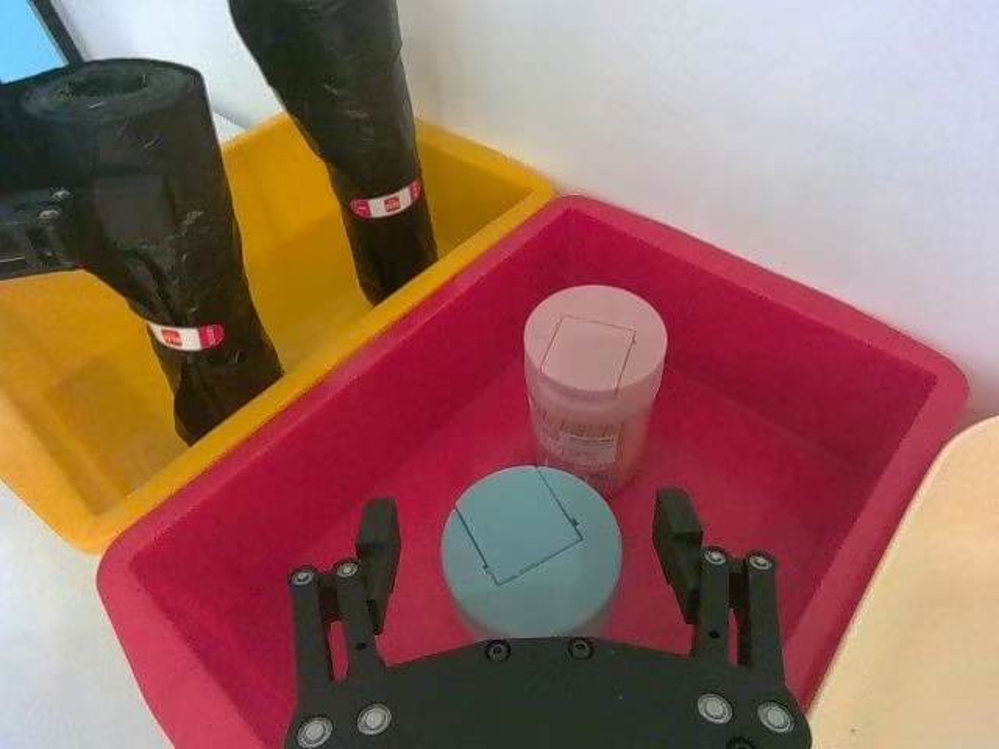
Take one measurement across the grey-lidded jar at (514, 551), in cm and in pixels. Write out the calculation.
Actual size ~ 4.8 cm
Edge pixels: (442, 551), (620, 551)
Size in the image = 620 - 442 = 178 px
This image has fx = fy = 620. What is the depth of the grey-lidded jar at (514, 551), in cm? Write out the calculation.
Depth = focal length * actual size / size in the image = 620 * 4.8 / 178 = 16.7 cm
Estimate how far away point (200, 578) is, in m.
0.207
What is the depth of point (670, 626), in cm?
22.3
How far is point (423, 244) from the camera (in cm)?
30.7
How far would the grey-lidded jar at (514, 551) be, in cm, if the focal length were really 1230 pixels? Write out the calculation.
Depth = focal length * actual size / size in the image = 1230 * 4.8 / 178 = 33.2 cm
